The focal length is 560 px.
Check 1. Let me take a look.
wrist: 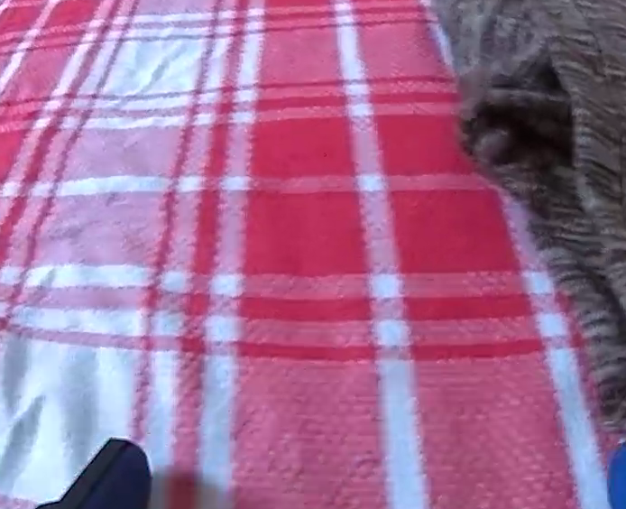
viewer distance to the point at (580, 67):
16.2 cm
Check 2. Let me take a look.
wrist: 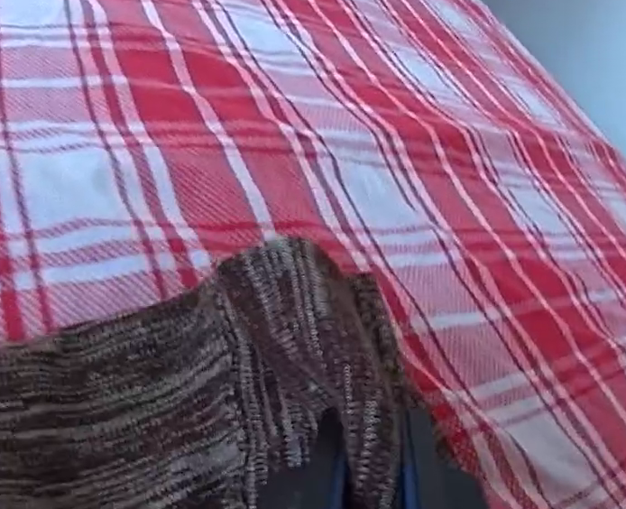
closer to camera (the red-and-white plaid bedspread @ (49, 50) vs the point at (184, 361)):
The point at (184, 361)
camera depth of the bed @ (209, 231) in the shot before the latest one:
15.7 cm
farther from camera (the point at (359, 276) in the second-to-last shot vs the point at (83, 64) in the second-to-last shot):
The point at (83, 64) in the second-to-last shot
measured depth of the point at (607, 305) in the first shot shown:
12.6 cm
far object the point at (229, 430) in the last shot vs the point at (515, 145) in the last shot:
The point at (515, 145) in the last shot
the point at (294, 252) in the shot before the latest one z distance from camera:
15.0 cm
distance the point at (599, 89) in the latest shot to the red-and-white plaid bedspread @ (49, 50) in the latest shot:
158.5 cm
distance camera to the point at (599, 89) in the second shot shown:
143.7 cm
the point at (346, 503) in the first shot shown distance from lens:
10.6 cm
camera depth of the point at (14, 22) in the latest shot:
26.6 cm
